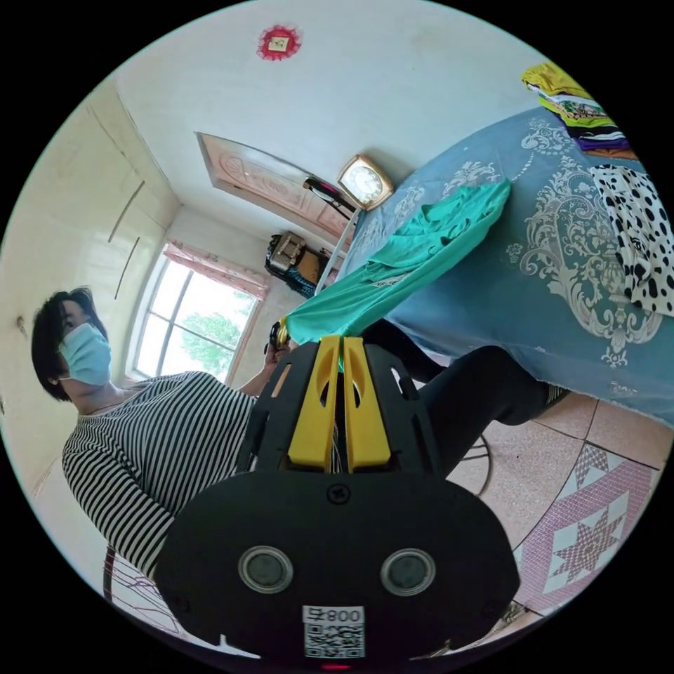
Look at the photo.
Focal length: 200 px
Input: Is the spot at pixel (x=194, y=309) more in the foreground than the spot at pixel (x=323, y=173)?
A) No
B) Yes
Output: A)
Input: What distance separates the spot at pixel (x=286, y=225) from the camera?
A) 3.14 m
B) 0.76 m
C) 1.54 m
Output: A)
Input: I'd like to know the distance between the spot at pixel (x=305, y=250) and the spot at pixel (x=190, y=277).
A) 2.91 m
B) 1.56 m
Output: A)
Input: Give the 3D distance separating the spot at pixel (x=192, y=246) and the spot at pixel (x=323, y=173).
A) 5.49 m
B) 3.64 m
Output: B)
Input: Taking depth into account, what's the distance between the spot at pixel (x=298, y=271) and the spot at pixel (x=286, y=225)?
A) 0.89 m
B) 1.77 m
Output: A)
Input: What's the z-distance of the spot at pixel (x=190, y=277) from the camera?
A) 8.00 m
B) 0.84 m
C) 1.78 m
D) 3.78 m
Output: D)
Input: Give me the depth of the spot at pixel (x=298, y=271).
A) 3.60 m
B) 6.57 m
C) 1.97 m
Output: A)
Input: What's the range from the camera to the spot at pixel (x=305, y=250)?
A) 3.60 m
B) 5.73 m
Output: A)
